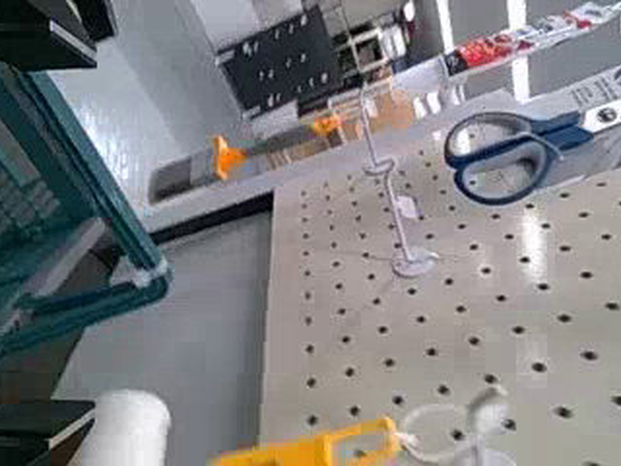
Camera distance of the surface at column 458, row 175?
Approximately 28.8cm.
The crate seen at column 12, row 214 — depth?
Roughly 37.2cm from the viewpoint.
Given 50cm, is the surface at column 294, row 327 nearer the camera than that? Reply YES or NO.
YES
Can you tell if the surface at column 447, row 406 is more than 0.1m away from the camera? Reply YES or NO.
YES
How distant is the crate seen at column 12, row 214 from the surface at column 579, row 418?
Just about 45.3cm.
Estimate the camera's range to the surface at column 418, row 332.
It's about 30.0cm away.
